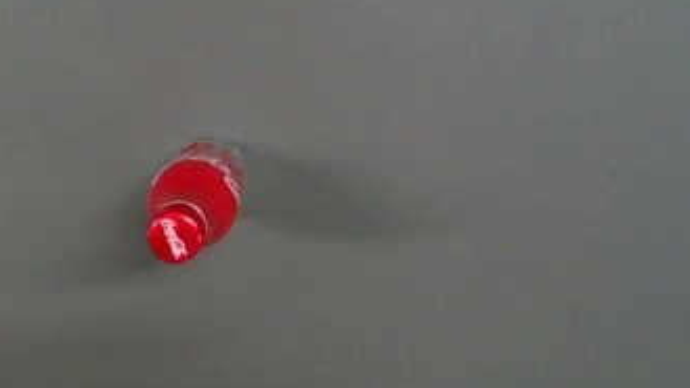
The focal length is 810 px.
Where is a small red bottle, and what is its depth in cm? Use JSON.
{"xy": [196, 187], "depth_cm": 44.5}
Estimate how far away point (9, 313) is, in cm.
59.6
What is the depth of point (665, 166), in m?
0.575
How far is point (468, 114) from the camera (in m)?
0.569
